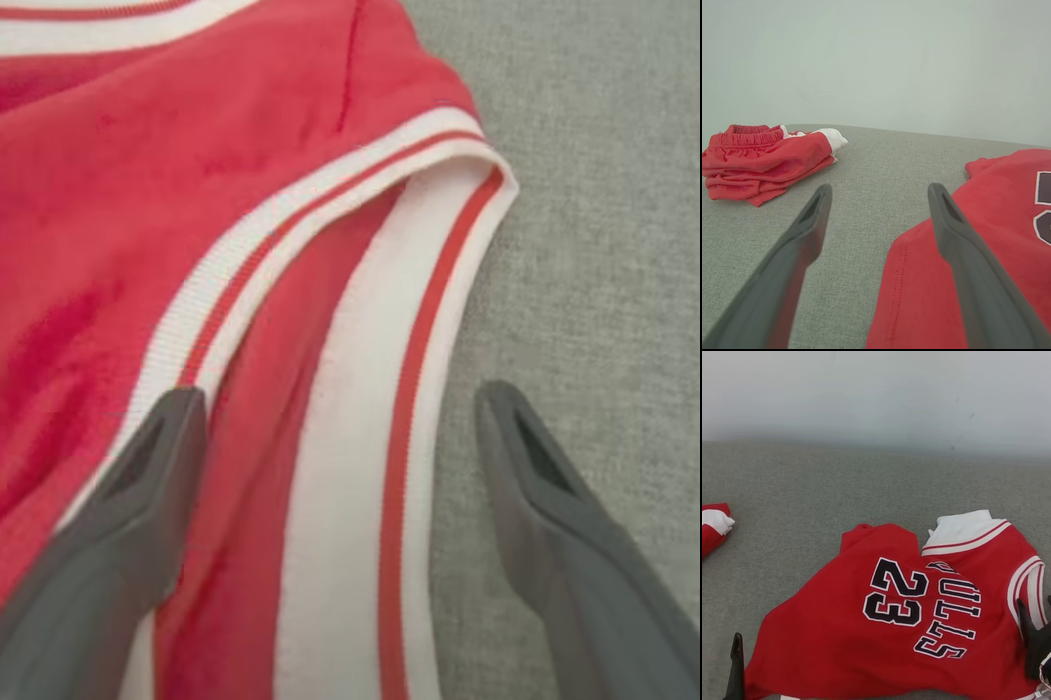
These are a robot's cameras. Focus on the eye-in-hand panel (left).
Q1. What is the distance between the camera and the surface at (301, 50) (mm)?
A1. 156 mm

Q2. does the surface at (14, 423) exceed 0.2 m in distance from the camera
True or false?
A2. false

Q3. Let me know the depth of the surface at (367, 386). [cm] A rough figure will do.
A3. 12 cm

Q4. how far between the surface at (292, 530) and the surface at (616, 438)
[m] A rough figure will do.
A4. 0.06 m

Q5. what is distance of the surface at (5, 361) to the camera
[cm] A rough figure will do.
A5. 12 cm

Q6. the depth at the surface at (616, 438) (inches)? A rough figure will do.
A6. 5 in

